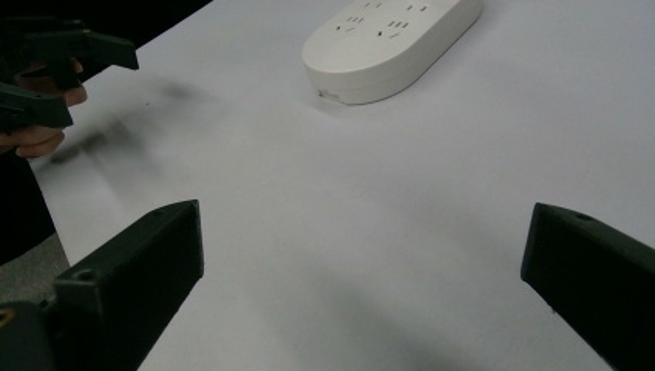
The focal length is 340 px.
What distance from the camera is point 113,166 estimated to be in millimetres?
314

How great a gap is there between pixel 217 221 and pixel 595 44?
27.8 cm

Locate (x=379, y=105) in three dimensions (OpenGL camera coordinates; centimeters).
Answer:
(3.9, 5.9, -24.9)

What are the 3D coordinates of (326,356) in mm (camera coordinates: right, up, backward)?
(0, -78, -152)

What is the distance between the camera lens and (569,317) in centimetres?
7.8

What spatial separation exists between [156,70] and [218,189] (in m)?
0.275

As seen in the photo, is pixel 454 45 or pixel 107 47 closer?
pixel 454 45

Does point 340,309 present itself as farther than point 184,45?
No

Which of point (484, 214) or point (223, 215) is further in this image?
point (223, 215)

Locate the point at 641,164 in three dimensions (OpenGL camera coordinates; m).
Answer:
(0.151, 0.010, -0.160)

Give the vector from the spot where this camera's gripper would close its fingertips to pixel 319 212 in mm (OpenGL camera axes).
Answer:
(-14, -10, -92)

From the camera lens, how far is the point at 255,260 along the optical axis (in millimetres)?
197

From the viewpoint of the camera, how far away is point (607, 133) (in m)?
0.176

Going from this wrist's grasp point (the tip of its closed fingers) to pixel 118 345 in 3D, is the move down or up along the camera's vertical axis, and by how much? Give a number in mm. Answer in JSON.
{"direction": "down", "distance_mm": 23}

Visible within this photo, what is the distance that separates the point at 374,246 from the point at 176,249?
0.385 feet

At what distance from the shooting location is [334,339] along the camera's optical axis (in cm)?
15.5

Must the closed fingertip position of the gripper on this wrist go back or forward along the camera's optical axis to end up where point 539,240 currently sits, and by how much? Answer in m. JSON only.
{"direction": "back", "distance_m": 0.027}

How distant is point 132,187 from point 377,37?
0.768 feet

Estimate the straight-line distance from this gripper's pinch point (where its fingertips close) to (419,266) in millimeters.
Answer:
71

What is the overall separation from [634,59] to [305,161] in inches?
8.34

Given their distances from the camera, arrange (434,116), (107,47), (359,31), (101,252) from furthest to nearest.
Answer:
(107,47)
(359,31)
(434,116)
(101,252)

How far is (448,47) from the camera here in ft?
0.868

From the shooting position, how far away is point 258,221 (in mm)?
215

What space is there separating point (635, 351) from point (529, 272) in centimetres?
2.7

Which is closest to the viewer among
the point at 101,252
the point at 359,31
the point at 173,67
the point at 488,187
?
the point at 101,252

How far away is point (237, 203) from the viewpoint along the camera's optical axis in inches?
9.13

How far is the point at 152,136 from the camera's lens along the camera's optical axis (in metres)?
0.326
